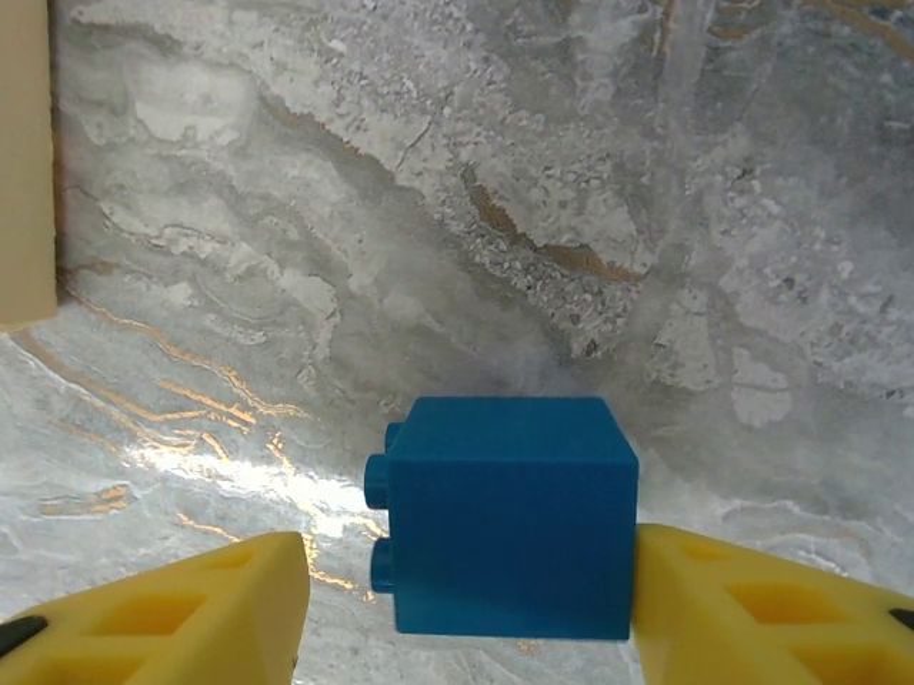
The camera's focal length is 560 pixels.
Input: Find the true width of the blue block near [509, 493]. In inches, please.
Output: 1.4
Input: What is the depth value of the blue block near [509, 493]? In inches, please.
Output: 3.3
